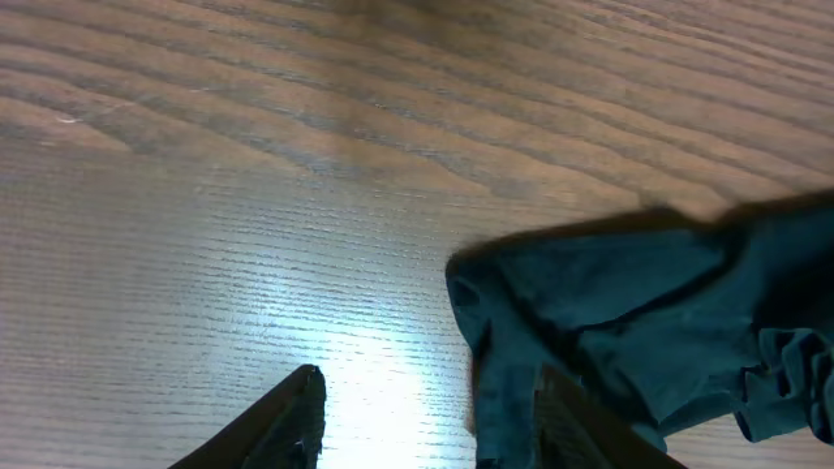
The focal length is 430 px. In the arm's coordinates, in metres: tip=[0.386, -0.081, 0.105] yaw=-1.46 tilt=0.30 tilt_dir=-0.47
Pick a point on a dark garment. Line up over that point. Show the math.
Dark garment: pixel (679, 317)
Going straight down, the gripper lands at: (377, 256)
Offset right in the picture: about 0.158 m
Offset up in the picture: about -0.034 m
Picture right, in the arm's axes = (cos(yaw), sin(yaw)) = (cos(-1.46), sin(-1.46)) = (0.111, -0.994)
Picture up, in the arm's axes = (-sin(yaw), cos(yaw)) = (0.994, 0.111)
Move = offset right * picture right + offset up * picture up = 0.158 * (0.111, -0.994) + (-0.034) * (0.994, 0.111) = (-0.016, -0.161) m
Goal = tip + move = (0.386, -0.081) + (-0.016, -0.161) = (0.370, -0.242) m
Distance to move = sqrt((-0.016)^2 + (-0.161)^2) = 0.162 m
Lined up already (within 0.02 m)? 0.162 >= 0.02, so no
